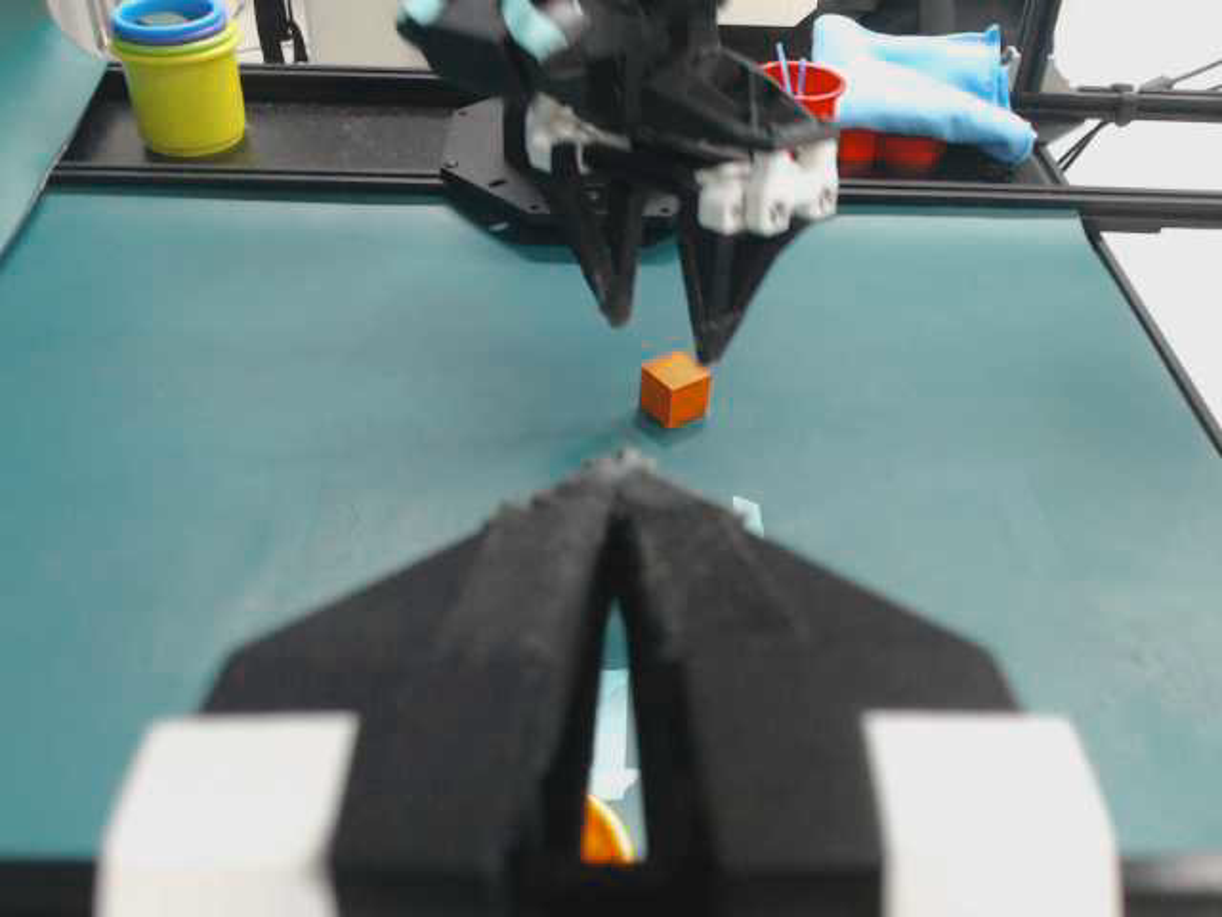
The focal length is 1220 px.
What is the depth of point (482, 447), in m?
0.543
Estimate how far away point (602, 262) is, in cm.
45.4
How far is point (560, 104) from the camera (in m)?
0.419
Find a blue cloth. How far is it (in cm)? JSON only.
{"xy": [915, 86], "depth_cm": 75.9}
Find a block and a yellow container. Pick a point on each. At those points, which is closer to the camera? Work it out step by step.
Block: pixel (674, 390), depth ~ 53.7 cm
Yellow container: pixel (178, 77), depth ~ 71.6 cm
Comparison: 53.7 < 71.6
Closer: block
